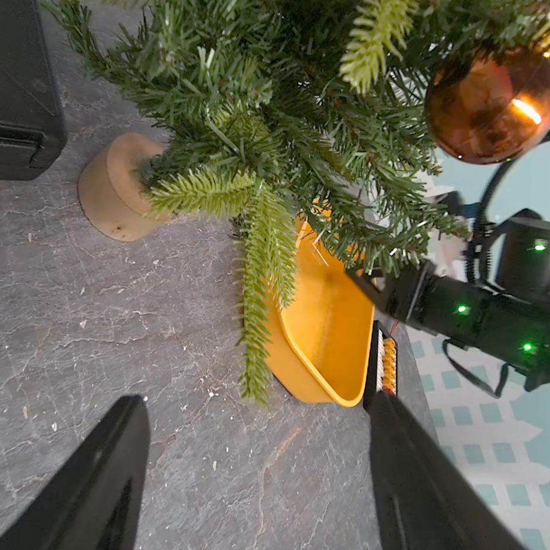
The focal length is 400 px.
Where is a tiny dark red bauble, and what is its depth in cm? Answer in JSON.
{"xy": [493, 108], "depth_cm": 14.8}
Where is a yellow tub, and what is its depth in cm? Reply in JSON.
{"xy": [320, 332], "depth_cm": 53.1}
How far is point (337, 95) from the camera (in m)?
0.22
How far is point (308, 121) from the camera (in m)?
0.24
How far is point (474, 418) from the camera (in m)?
0.73
